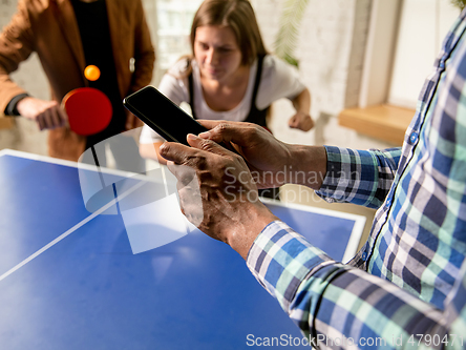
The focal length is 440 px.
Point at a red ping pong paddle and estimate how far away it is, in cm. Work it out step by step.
Pixel: (87, 110)
Endpoints: (68, 93), (106, 126)
Span in the image = sqrt((106 - 68)^2 + (126 - 93)^2) = 50 px
True span ≈ 14.5 cm
Depth = focal length * true span / span in the image = 440 * 14.5 / 50 = 127.6 cm
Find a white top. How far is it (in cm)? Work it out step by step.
Pixel: (268, 90)
Endpoints: (144, 126), (299, 80)
Span in the image = sqrt((299 - 144)^2 + (126 - 80)^2) = 162 px
True span ≈ 44.5 cm
Depth = focal length * true span / span in the image = 440 * 44.5 / 162 = 120.9 cm
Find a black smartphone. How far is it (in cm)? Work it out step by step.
Pixel: (163, 115)
Endpoints: (129, 95), (196, 135)
Span in the image = sqrt((196 - 129)^2 + (135 - 95)^2) = 78 px
True span ≈ 11.1 cm
Depth = focal length * true span / span in the image = 440 * 11.1 / 78 = 62.6 cm
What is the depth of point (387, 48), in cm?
178.9
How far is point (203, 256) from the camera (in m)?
0.754
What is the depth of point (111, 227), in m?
0.848
